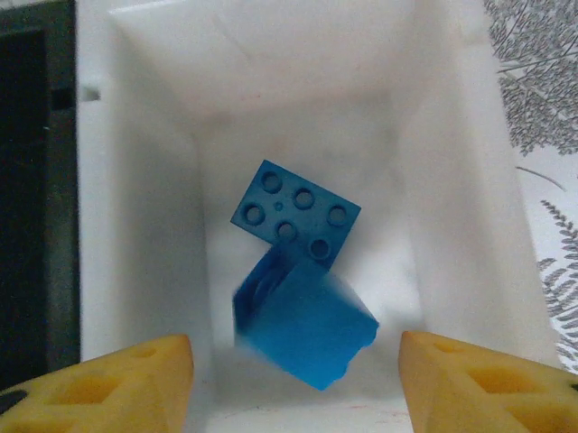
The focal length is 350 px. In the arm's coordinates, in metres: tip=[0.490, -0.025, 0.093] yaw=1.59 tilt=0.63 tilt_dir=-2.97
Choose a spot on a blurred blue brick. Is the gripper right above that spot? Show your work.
Blurred blue brick: pixel (302, 335)
Spot straight below the gripper: (304, 335)
Error right in the picture ≈ 0.000 m
Error up in the picture ≈ 0.000 m
Picture right, in the arm's axes = (cos(yaw), sin(yaw)) = (cos(1.59), sin(1.59)) = (-0.019, 1.000)
Picture up, in the arm's axes = (-sin(yaw), cos(yaw)) = (-1.000, -0.019)
Move = error right * picture right + error up * picture up = 0.000 * (-0.019, 1.000) + 0.000 * (-1.000, -0.019) = (0.000, 0.000) m
Goal = tip + move = (0.490, -0.025) + (0.000, 0.000) = (0.490, -0.025) m
Distance to move = sqrt(0.000^2 + 0.000^2) = 0.000 m
Lined up (within 0.02 m)? 0.000 < 0.02, so yes
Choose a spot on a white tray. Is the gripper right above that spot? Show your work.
White tray: pixel (135, 225)
Spot straight below the gripper: (304, 335)
Error right in the picture ≈ -0.051 m
Error up in the picture ≈ 0.037 m
Picture right, in the arm's axes = (cos(yaw), sin(yaw)) = (cos(1.59), sin(1.59)) = (-0.019, 1.000)
Picture up, in the arm's axes = (-sin(yaw), cos(yaw)) = (-1.000, -0.019)
Move = error right * picture right + error up * picture up = -0.051 * (-0.019, 1.000) + 0.037 * (-1.000, -0.019) = (-0.036, -0.052) m
Goal = tip + move = (0.490, -0.025) + (-0.036, -0.052) = (0.454, -0.077) m
Distance to move = sqrt((-0.036)^2 + (-0.052)^2) = 0.063 m
Lined up (within 0.02 m)? 0.063 >= 0.02, so no
